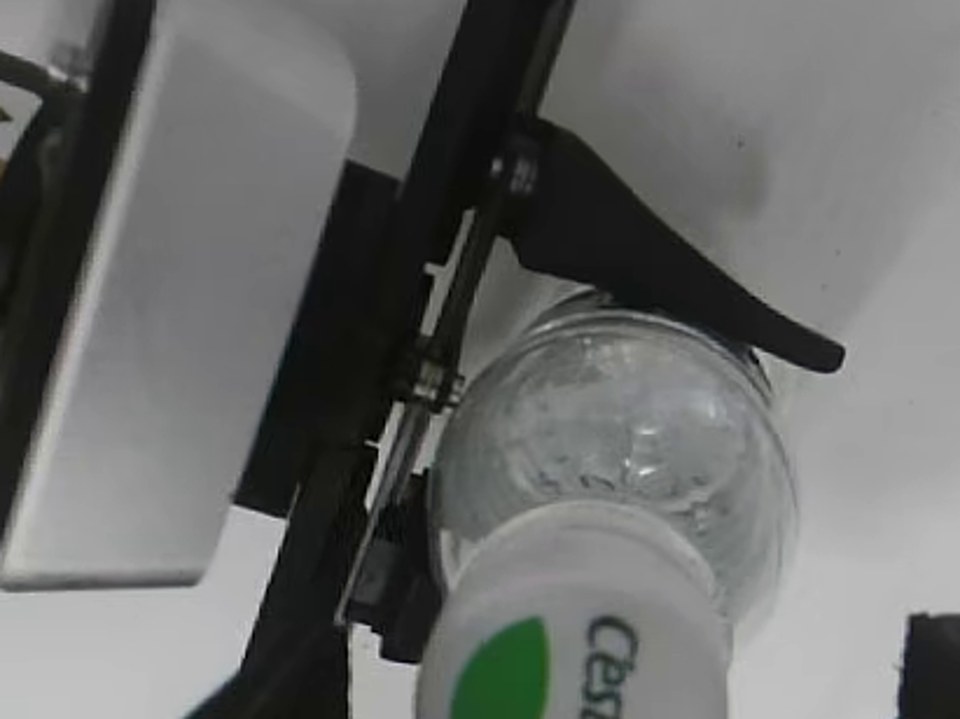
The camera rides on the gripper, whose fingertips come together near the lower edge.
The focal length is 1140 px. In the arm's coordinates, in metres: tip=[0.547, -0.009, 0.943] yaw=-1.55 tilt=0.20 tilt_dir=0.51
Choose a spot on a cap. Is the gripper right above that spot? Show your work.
Cap: pixel (568, 703)
Where the gripper would land: (628, 706)
Offset right in the picture: about -0.005 m
Offset up in the picture: about 0.005 m
Picture right, in the arm's axes = (cos(yaw), sin(yaw)) = (cos(-1.55), sin(-1.55)) = (0.021, -1.000)
Picture up, in the arm's axes = (-sin(yaw), cos(yaw)) = (1.000, 0.021)
Move = offset right * picture right + offset up * picture up = -0.005 * (0.021, -1.000) + 0.005 * (1.000, 0.021) = (0.005, 0.005) m
Goal = tip + move = (0.547, -0.009) + (0.005, 0.005) = (0.552, -0.004) m
Distance to move = sqrt(0.005^2 + 0.005^2) = 0.007 m
Lined up (within 0.02 m)? 0.007 < 0.02, so yes
